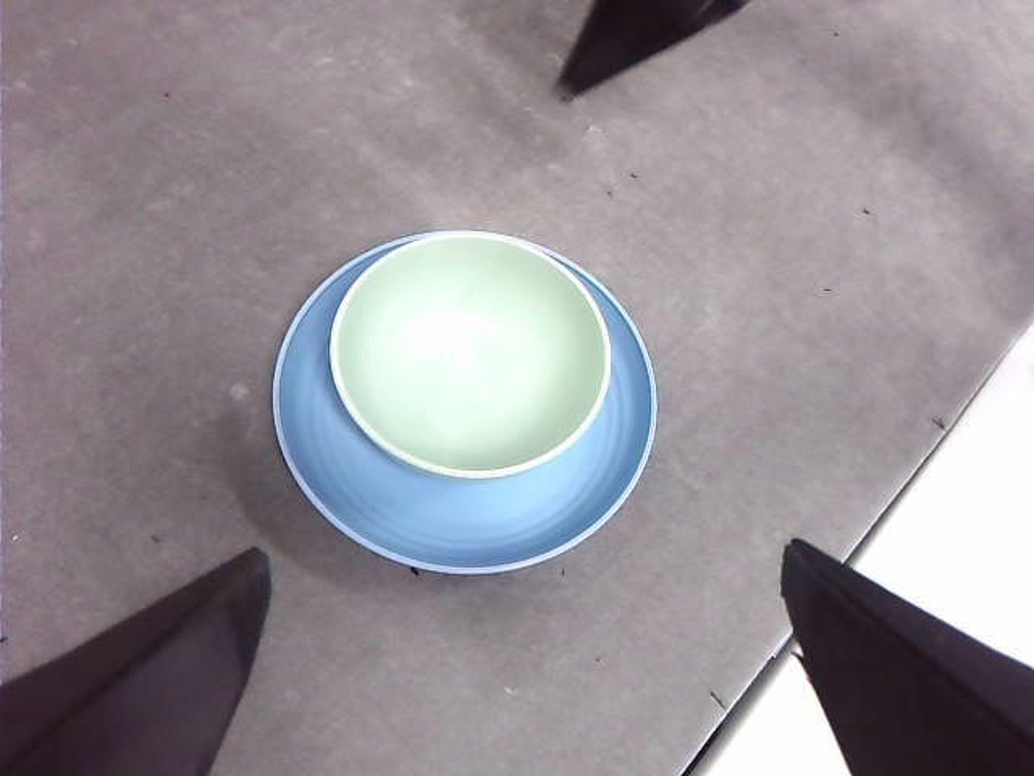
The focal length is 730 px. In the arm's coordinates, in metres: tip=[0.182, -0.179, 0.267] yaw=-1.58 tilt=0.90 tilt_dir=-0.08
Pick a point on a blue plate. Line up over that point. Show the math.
Blue plate: at (425, 521)
Going straight down, the gripper lands at: (484, 736)
Error right in the picture ≈ -0.032 m
Error up in the picture ≈ 0.095 m
Picture right, in the arm's axes = (cos(yaw), sin(yaw)) = (cos(-1.58), sin(-1.58)) = (-0.009, -1.000)
Picture up, in the arm's axes = (-sin(yaw), cos(yaw)) = (1.000, -0.009)
Move = error right × picture right + error up × picture up = -0.032 × (-0.009, -1.000) + 0.095 × (1.000, -0.009) = (0.095, 0.031) m
Target = tip + move = (0.182, -0.179) + (0.095, 0.031) = (0.277, -0.148) m
Distance to move = √(0.095² + 0.031²) = 0.100 m
Lined up already (within 0.02 m)? 0.100 ≥ 0.02, so no
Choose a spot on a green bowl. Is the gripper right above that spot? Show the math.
Green bowl: at (472, 346)
Going straight down, the gripper lands at: (484, 736)
Error right in the picture ≈ -0.013 m
Error up in the picture ≈ 0.199 m
Picture right, in the arm's axes = (cos(yaw), sin(yaw)) = (cos(-1.58), sin(-1.58)) = (-0.009, -1.000)
Picture up, in the arm's axes = (-sin(yaw), cos(yaw)) = (1.000, -0.009)
Move = error right × picture right + error up × picture up = -0.013 × (-0.009, -1.000) + 0.199 × (1.000, -0.009) = (0.199, 0.011) m
Target = tip + move = (0.182, -0.179) + (0.199, 0.011) = (0.381, -0.168) m
Distance to move = √(0.199² + 0.011²) = 0.199 m
Lined up (within 0.02 m)? 0.199 ≥ 0.02, so no
